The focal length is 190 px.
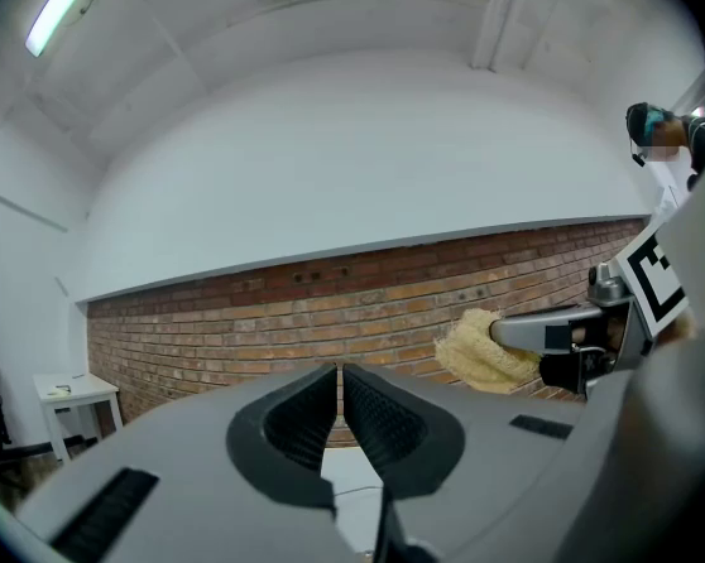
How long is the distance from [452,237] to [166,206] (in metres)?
1.394

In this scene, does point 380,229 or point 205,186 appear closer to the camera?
point 380,229

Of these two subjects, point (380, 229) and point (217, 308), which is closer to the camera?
point (380, 229)

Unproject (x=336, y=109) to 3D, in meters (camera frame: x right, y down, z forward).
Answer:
(-0.064, -0.858, 0.740)

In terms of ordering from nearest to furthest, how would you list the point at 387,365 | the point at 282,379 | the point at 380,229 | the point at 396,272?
the point at 282,379 < the point at 380,229 < the point at 387,365 < the point at 396,272

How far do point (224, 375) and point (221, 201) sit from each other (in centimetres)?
77.1

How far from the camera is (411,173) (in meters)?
0.651

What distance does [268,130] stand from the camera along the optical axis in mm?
741

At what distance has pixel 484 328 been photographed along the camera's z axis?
170 mm

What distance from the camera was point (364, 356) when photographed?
0.687 m

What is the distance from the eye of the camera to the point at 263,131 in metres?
0.742

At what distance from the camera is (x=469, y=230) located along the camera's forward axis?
628mm

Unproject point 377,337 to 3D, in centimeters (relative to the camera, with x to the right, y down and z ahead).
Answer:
(9.3, 21.0, 69.9)

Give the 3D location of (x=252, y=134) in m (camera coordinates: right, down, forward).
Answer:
(-0.509, -0.761, 0.745)

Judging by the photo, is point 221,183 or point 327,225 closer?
point 327,225

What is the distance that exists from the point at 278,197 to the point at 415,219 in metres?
0.514

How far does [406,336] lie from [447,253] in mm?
377

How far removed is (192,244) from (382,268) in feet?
2.669

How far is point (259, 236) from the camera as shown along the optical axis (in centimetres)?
63.8

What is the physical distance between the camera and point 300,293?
0.742m

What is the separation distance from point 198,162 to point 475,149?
4.547 feet

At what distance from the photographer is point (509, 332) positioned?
14.4 cm

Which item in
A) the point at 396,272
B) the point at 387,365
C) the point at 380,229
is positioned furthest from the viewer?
the point at 396,272
